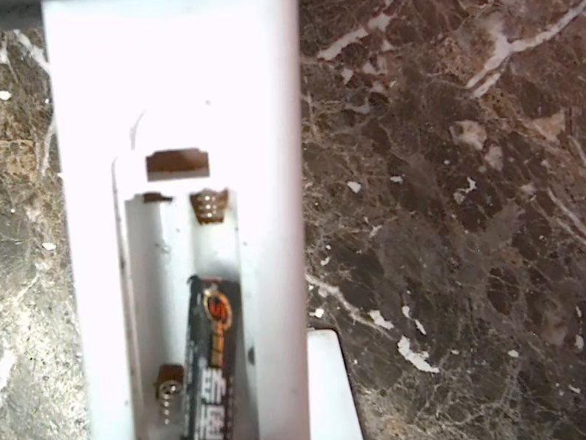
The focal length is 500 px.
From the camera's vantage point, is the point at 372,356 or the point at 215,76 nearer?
the point at 215,76

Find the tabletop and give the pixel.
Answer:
(550, 122)

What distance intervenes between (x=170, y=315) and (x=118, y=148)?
0.04 m

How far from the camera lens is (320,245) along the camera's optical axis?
25.4 centimetres

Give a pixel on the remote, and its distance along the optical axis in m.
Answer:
(168, 83), 0.088 m

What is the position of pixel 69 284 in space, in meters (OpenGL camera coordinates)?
(-0.114, -0.031, -0.236)

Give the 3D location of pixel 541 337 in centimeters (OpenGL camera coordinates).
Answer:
(10.9, -5.0, -26.5)

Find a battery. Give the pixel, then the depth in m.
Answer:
(207, 391), 0.092 m

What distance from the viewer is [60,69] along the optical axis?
0.09 meters

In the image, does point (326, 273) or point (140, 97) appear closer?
point (140, 97)

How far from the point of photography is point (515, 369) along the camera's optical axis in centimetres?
26.3

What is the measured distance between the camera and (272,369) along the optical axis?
0.333 ft

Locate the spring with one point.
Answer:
[209,205]

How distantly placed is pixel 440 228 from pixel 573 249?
0.194 ft

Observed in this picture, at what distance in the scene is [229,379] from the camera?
9.4 centimetres

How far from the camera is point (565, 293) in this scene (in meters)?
0.27

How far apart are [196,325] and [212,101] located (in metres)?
0.04

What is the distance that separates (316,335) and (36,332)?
0.14 metres

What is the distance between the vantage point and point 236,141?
92 mm

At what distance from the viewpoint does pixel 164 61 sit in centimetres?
8.7
